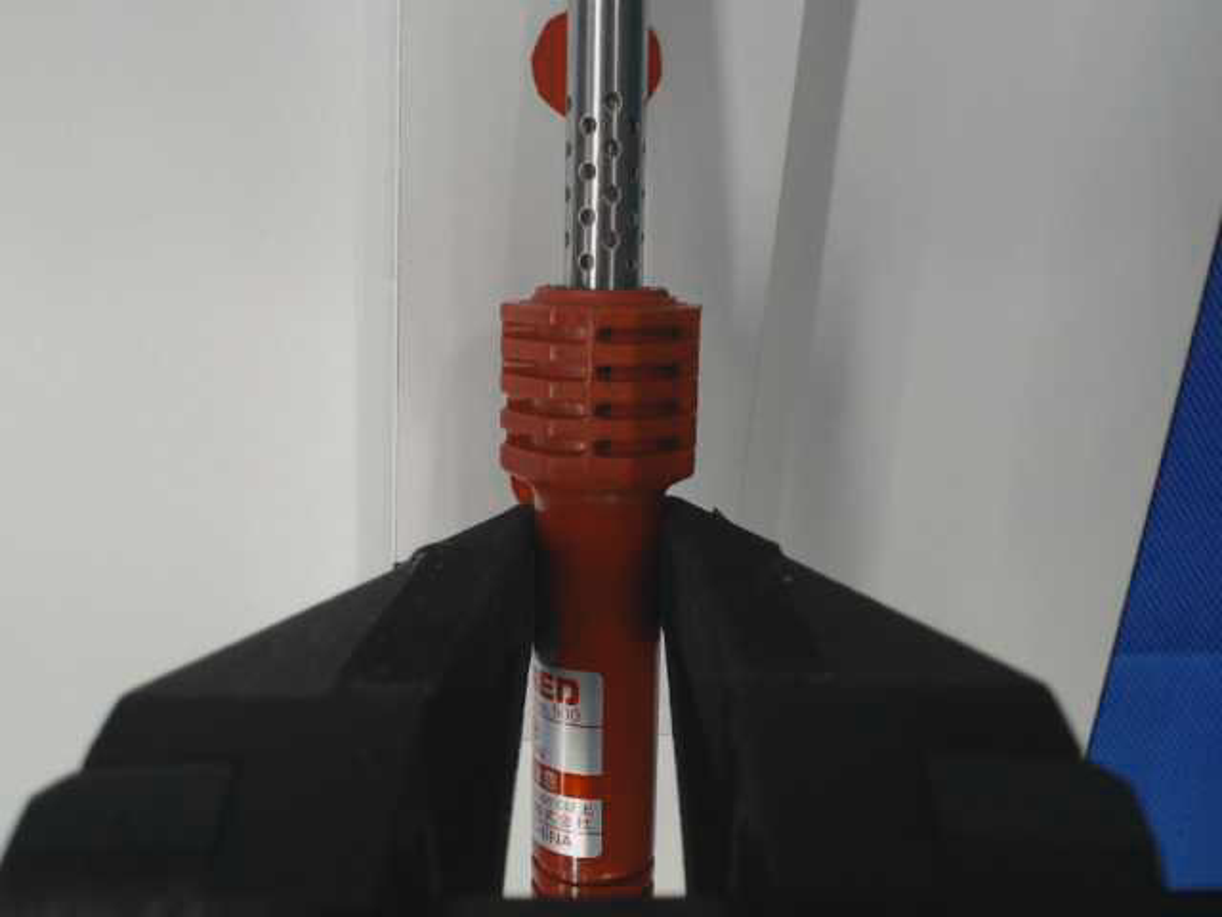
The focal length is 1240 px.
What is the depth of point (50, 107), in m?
0.185
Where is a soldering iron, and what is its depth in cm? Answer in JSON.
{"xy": [594, 631], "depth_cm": 15.5}
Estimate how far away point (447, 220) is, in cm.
18.8
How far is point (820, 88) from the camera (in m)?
0.203
